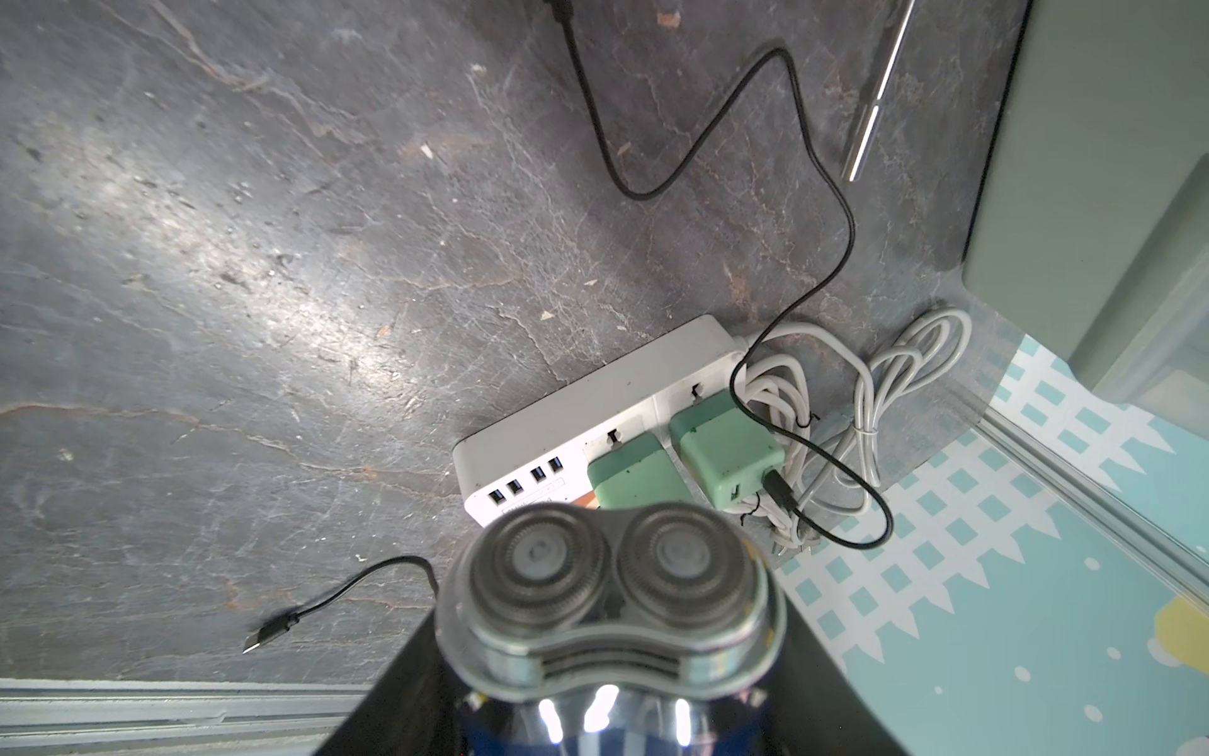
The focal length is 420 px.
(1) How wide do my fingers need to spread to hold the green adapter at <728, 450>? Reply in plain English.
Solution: To grasp the green adapter at <728, 450>, the gripper must open about 41 millimetres.
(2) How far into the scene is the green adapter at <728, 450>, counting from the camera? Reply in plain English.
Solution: Seen from the camera, the green adapter at <728, 450> lies at a depth of 206 millimetres.
